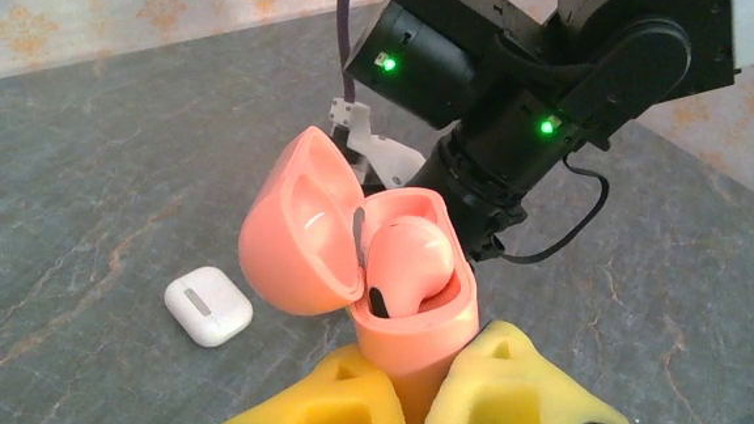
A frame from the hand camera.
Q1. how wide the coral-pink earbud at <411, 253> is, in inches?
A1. Around 0.6 inches across.

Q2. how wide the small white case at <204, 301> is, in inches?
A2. Around 1.7 inches across.

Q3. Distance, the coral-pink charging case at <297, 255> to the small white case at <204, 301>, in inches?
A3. I'd say 12.6 inches.

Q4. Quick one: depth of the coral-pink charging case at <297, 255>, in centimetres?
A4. 7.2 centimetres, roughly.

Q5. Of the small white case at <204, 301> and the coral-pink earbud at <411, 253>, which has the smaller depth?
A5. Pretty sure it's the coral-pink earbud.

